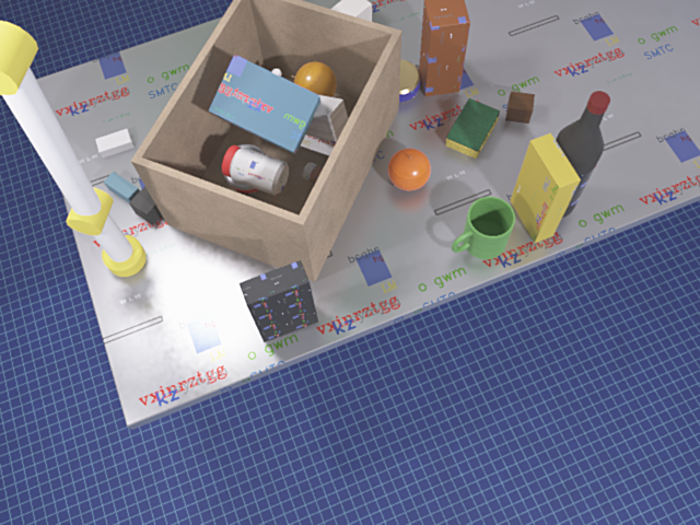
[request] Measure the straight-line distance from the sponge at (473, 128) to the box at (443, 46). Use feet. Answer in JSON.
[reply] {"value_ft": 0.5}
[request] Distance of the box at (443, 46) from the lens, in feet? Answer in JSON.
[reply] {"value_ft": 4.3}
[request] what depth is the surface at (195, 112) at
Use feet. Answer in JSON.
[reply] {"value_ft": 4.1}
[request] The sponge at (473, 128) vs the surface at (266, 311): is the first one farther from the camera? Answer in JSON.
[reply] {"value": true}
[request] Does the surface at (401, 85) lie beyond 9 feet of the camera? Answer in JSON.
[reply] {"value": false}
